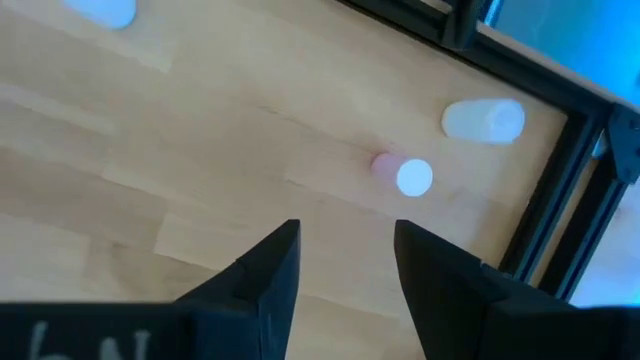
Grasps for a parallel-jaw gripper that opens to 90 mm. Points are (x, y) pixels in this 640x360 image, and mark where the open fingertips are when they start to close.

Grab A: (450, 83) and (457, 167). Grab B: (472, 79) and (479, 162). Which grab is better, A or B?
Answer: B

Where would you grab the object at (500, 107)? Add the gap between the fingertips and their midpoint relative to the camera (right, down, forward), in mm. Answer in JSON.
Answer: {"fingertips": [[477, 79], [484, 160]], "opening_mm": 65, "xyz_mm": [130, -45, 257]}

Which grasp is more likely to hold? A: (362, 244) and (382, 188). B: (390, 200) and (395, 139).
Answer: B

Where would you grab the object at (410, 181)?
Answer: [[386, 199], [408, 143]]

